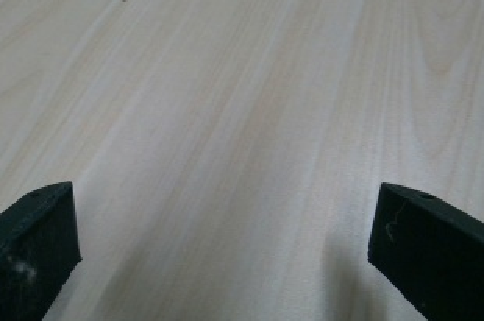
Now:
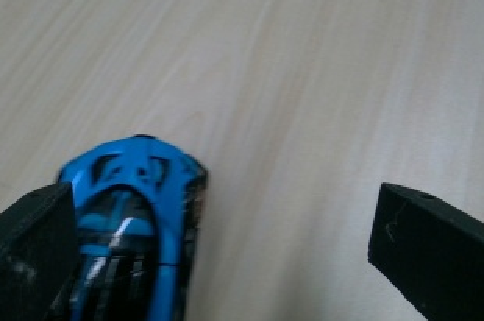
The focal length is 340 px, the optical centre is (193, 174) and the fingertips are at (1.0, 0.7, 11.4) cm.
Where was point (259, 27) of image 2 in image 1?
[89, 36]
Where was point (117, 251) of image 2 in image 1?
out of view
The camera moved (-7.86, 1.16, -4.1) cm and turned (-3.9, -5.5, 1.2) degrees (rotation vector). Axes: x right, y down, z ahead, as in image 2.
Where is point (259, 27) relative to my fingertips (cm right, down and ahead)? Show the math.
Match in image 1: (89, 36)
Lens distortion: small
Corrected for the turn = (89, 36) rotated by (3.9, 5.5, -1.2) degrees = (118, 14)
Shift in x = 118 − 259 = -141 px
Pixels from centre = 118 − 193 = -75 px
Depth = (focal length × move right − pixels from centre × move ahead) ÷ shift = (340 × (-7.86) − (-75) × (-4.1)) ÷ (-141) = (-2672.4 − 307.5) ÷ (-141) = -2979.9 ÷ (-141) = 21.1 cm
Right of the camera = (x − centre x) × depth ÷ focal length = (259 − 193) × 21.1 ÷ 340 = 4.1 cm
Down from the camera = (y − centre y) × depth ÷ focal length = (27 − 174) × 21.1 ÷ 340 = -9.1 cm
From the fingertips = (right, down, depth) − fingertips = (4.1, -9.1, 21.1) − (1.0, 0.7, 11.4) = (3.1, -9.8, 9.7) cm
Between the fingers? no
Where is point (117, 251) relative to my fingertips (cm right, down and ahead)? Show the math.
Match in image 1: out of view, so can't triangulate
Depth ≈ 13.1 cm
Right of the camera = (x − centre x) × depth ÷ focal length = (117 − 193) × 13.1 ÷ 340 = -2.9 cm
Down from the camera = (y − centre y) × depth ÷ focal length = (251 − 174) × 13.1 ÷ 340 = 3.0 cm
From the fingertips = (right, down, depth) − fingertips = (-2.9, 3.0, 13.1) − (1.0, 0.7, 11.4) = (-3.9, 2.3, 1.7) cm
Between the fingers? no
